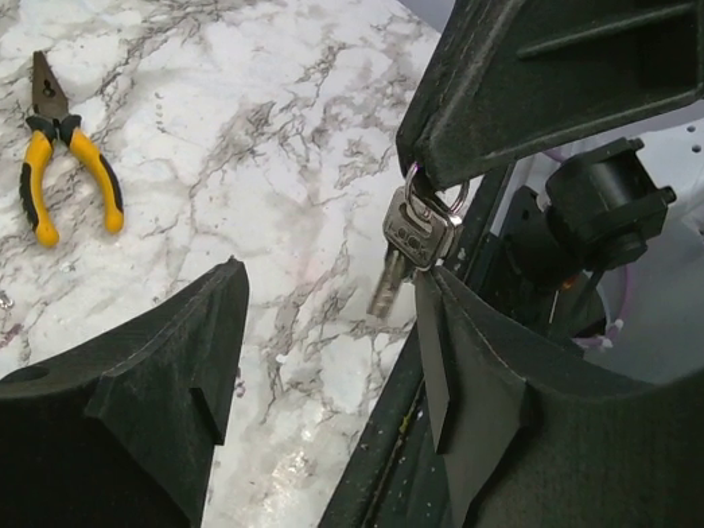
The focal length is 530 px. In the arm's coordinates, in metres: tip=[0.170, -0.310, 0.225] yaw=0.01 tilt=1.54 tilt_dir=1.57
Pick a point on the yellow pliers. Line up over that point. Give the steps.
Yellow pliers: at (86, 155)
Spot straight below the gripper: (188, 451)
Error right in the picture: about -0.104 m
Error up in the picture: about 0.172 m
Picture right, in the arm's axes = (cos(yaw), sin(yaw)) = (cos(0.01), sin(0.01)) = (1.000, 0.010)
Picture up, in the arm's axes = (-sin(yaw), cos(yaw)) = (-0.010, 1.000)
Move = error right * picture right + error up * picture up = -0.104 * (1.000, 0.010) + 0.172 * (-0.010, 1.000) = (-0.106, 0.171) m
Target = tip + move = (0.170, -0.310) + (-0.106, 0.171) = (0.064, -0.139) m
Length of the move = sqrt((-0.106)^2 + 0.171^2) = 0.201 m
Lined up already (within 0.02 m)? 0.201 >= 0.02, so no
